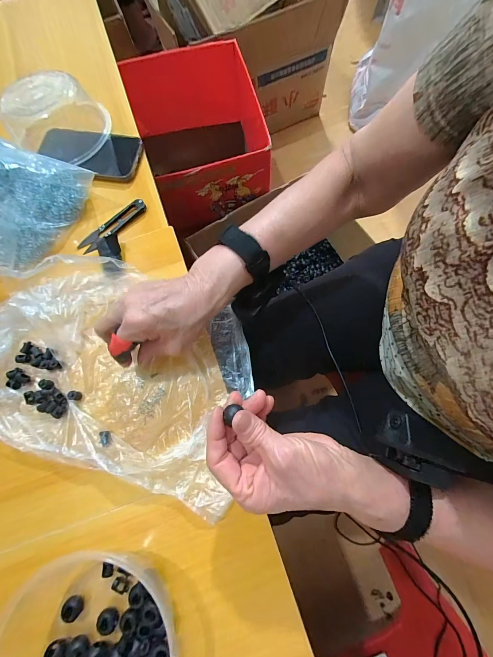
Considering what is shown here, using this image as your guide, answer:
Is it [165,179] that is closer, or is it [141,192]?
[141,192]

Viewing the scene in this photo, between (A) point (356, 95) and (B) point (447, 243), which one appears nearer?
(B) point (447, 243)

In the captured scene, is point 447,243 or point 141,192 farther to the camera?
point 141,192

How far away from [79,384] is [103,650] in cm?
23.5

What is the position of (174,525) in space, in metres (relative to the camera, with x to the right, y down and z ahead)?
(-0.071, 0.192, 0.282)

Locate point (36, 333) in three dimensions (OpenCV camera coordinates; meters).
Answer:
(-0.247, 0.005, 0.341)

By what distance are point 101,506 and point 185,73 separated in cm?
93.3

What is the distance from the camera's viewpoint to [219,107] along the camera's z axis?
812 mm

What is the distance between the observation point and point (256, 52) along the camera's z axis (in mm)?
801

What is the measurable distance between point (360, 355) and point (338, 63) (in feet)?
4.395

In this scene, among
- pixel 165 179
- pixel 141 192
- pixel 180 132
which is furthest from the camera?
pixel 180 132

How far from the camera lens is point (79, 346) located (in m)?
0.338

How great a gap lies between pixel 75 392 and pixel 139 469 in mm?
110

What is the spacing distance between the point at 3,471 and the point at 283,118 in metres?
1.229

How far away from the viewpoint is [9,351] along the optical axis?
333mm

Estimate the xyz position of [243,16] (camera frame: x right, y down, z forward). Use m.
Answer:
(-0.007, -0.767, 0.712)

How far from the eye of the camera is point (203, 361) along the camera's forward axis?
12.71 inches

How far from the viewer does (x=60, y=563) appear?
0.751 feet

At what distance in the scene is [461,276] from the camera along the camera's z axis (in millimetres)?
184

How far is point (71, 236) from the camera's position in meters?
0.378

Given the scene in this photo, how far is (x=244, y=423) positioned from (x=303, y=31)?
3.547ft

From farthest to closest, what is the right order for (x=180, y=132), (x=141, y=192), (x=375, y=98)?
(x=375, y=98)
(x=180, y=132)
(x=141, y=192)

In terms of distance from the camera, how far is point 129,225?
381mm
